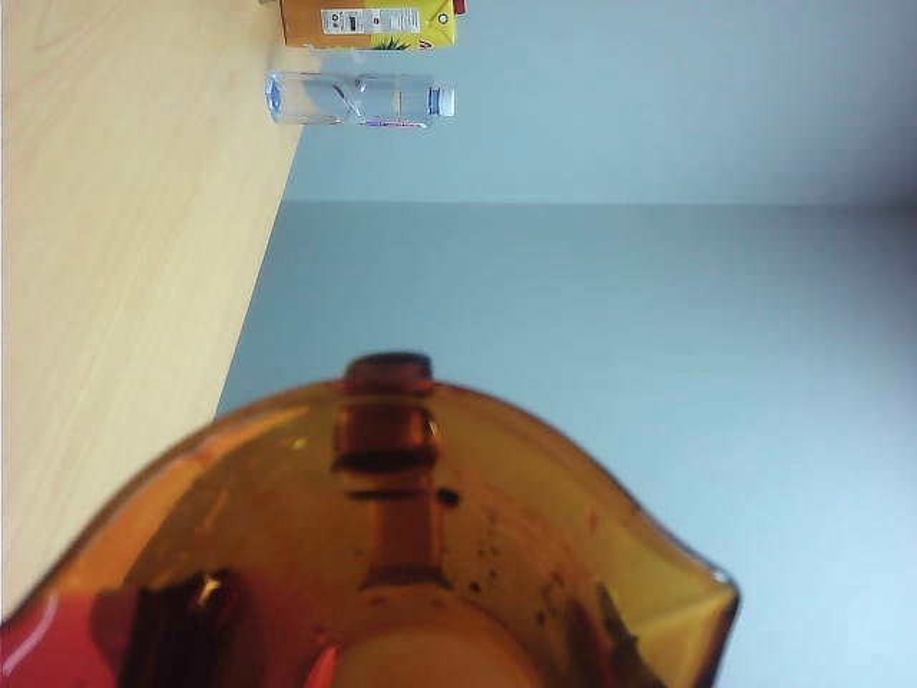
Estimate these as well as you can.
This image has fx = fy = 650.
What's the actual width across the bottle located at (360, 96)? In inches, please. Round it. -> 2 inches
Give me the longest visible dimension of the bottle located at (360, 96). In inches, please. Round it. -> 9 inches
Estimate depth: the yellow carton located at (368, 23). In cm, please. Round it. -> 85 centimeters
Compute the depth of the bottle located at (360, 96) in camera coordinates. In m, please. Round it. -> 0.82 meters
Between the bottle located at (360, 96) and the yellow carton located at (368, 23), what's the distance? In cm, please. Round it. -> 11 centimeters
